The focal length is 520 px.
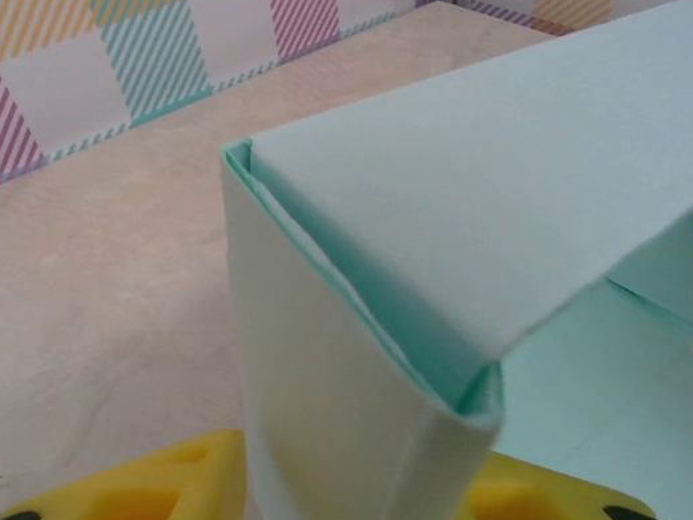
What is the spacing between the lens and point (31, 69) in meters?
0.414

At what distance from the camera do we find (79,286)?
0.325 metres

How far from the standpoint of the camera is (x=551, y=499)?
68 mm

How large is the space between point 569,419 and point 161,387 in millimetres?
199

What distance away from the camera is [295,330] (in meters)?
0.066

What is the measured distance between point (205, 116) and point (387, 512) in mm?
460

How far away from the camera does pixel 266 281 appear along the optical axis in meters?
0.070

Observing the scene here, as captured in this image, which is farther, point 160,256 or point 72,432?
point 160,256

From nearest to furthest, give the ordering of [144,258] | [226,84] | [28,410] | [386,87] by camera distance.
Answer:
[28,410] → [144,258] → [386,87] → [226,84]

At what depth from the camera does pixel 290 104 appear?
47.5cm

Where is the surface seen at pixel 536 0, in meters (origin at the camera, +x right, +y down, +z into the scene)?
(0.217, -0.297, 0.606)

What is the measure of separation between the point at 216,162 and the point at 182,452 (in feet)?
1.184

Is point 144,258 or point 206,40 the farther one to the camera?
point 206,40

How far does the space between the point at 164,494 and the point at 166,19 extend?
0.492 meters

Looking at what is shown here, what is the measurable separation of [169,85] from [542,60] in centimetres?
47.7

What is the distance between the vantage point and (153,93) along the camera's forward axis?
1.618 feet

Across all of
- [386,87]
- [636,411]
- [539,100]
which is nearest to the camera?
[539,100]

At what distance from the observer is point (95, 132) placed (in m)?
0.474

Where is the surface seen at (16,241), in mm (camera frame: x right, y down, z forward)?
(-237, -13, 359)

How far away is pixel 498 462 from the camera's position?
7.7 cm

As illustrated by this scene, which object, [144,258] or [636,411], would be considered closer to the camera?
[636,411]

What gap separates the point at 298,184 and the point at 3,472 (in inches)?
10.36

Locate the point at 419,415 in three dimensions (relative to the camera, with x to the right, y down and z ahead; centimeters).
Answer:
(0.6, 1.4, 4.6)
